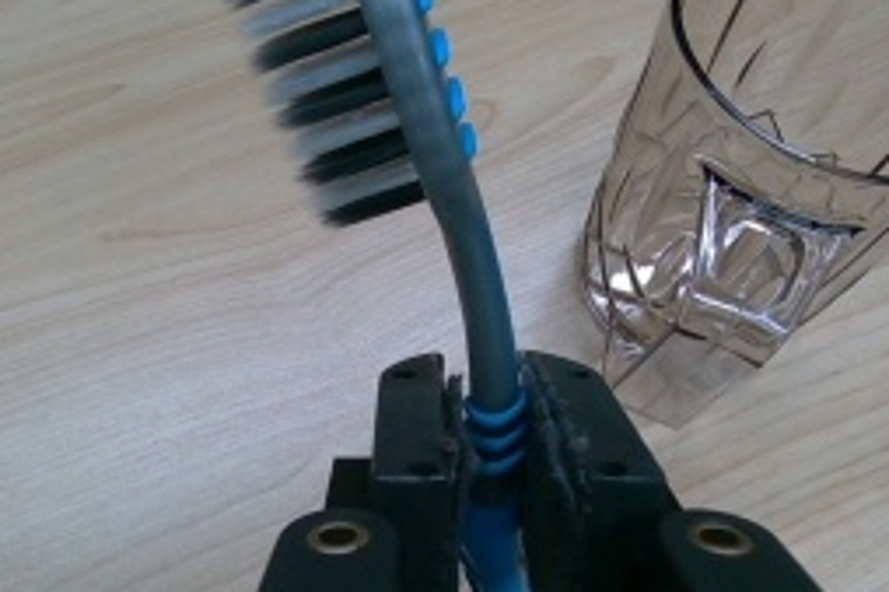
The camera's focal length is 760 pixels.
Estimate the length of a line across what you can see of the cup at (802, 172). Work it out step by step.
Actual size ≈ 6.9 cm
Endpoints: (669, 12), (875, 260)
Size in pixels = √((875 − 669)² + (260 − 12)²) = 322 px
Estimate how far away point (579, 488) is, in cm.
7.8
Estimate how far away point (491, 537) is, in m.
0.10
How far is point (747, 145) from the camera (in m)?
0.15
